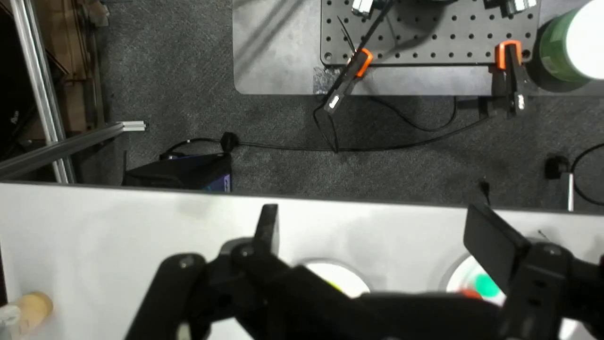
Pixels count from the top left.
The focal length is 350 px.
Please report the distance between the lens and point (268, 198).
It's 25.7 in away.
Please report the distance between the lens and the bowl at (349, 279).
It's 24.8 in away.
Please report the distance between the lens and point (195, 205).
It's 26.4 in away.
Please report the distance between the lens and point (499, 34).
It's 19.2 in away.
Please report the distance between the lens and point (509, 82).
It's 19.2 in away.
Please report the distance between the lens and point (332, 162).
It's 55.8 in away.
